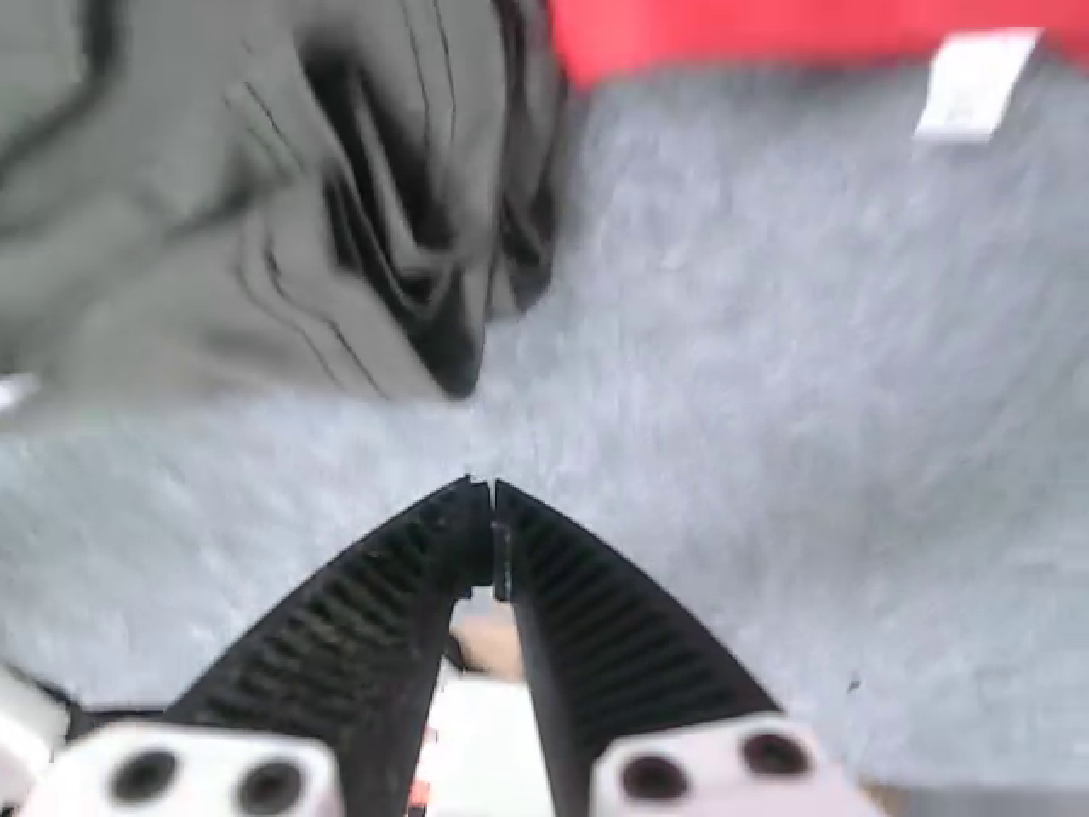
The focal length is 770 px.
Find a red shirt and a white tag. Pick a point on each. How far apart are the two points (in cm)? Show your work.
Red shirt: pixel (766, 34), depth ≈ 12.5 cm
White tag: pixel (974, 87), depth ≈ 13.4 cm
Gap across the image ≈ 3.9 cm
Depth gap = 13.4 - 12.5 = 0.9 cm
Straight-line distance = √(gap across the image² + depth gap²) = √(3.9² + 0.9²) = 4.0 cm
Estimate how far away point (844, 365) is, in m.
0.19
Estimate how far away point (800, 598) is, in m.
0.24
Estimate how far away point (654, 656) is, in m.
0.09
